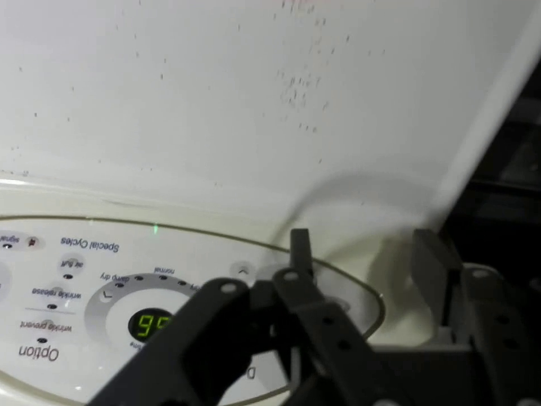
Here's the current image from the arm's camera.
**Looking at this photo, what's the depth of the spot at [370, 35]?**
10.6in.

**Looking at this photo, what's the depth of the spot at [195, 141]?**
12.6in.

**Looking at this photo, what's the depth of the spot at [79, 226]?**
12.8in.

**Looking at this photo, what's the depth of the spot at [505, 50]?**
10.9in.

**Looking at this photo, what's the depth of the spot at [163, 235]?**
13.1in.

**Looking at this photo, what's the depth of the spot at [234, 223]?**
13.8in.

